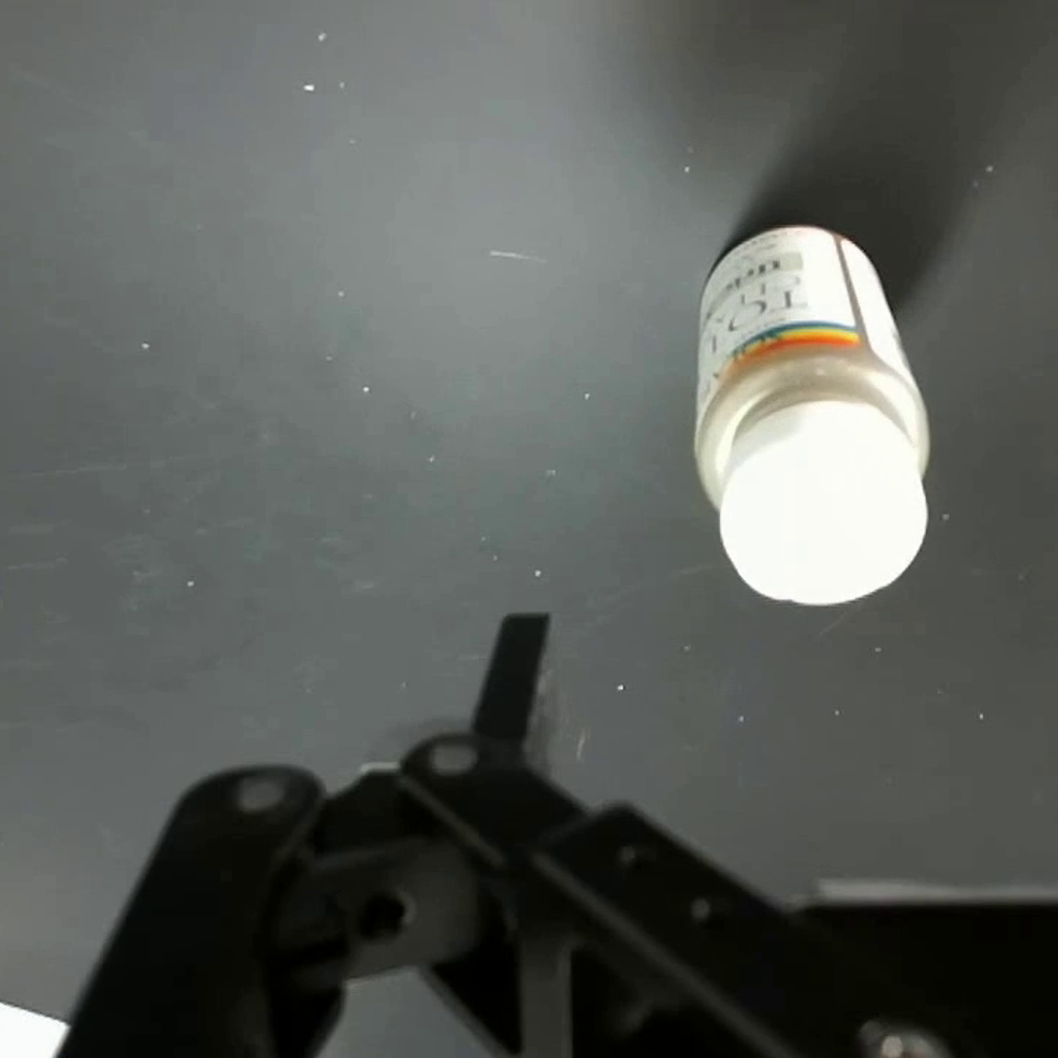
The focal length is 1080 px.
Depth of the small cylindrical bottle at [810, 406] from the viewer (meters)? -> 0.212 m.
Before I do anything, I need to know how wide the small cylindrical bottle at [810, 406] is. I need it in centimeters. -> 4.8 cm.
